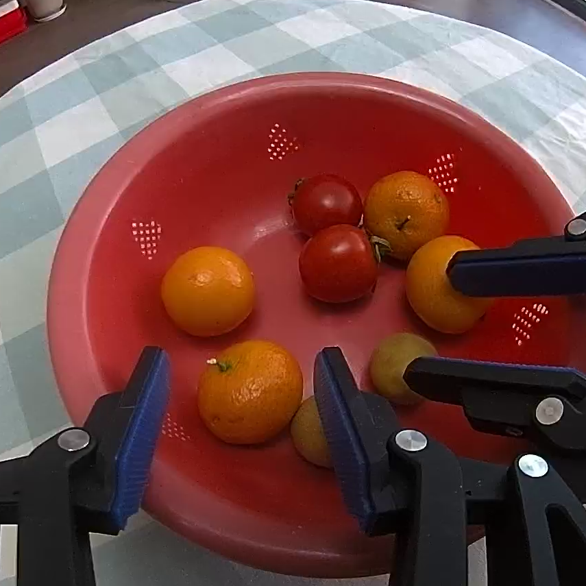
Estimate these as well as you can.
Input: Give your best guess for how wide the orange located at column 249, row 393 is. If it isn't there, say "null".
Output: roughly 3.6 centimetres
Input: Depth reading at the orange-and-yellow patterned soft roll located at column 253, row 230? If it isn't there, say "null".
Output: null
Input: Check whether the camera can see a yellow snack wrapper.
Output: nope
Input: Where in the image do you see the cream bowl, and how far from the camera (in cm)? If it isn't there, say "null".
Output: null
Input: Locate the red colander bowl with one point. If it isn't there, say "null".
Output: column 220, row 155
